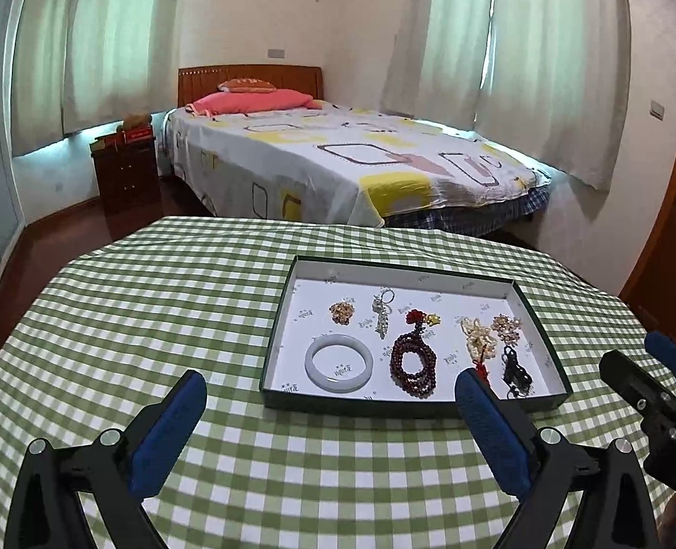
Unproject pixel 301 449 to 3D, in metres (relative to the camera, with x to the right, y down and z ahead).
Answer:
(-0.030, 0.148, 0.224)

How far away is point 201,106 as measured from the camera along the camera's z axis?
1691 mm

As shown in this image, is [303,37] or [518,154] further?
[303,37]

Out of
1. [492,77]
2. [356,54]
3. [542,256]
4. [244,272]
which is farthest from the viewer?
[356,54]

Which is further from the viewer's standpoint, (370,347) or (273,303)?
(273,303)

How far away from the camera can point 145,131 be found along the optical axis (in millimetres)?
1551

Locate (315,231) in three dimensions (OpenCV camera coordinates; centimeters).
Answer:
(-3.9, -7.7, 53.7)

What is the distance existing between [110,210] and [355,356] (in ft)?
6.898

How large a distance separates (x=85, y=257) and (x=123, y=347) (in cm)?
28.8

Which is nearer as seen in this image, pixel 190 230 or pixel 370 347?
pixel 370 347

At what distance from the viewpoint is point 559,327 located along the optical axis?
38.4cm

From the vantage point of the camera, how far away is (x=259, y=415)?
24.6 centimetres

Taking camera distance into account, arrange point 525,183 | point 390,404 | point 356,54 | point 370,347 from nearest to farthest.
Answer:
point 390,404
point 370,347
point 525,183
point 356,54

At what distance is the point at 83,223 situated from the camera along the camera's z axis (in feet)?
5.022

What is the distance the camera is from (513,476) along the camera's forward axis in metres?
0.061

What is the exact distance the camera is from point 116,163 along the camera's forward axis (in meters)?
1.484

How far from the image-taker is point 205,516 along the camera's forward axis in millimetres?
161

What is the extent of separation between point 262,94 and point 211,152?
3.529 feet

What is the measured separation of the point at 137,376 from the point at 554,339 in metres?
0.543

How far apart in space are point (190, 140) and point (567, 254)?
7.220 feet

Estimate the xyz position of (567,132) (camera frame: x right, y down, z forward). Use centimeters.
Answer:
(122.8, -77.7, 114.2)

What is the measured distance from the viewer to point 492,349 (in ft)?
1.096

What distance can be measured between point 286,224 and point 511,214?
3.557 ft
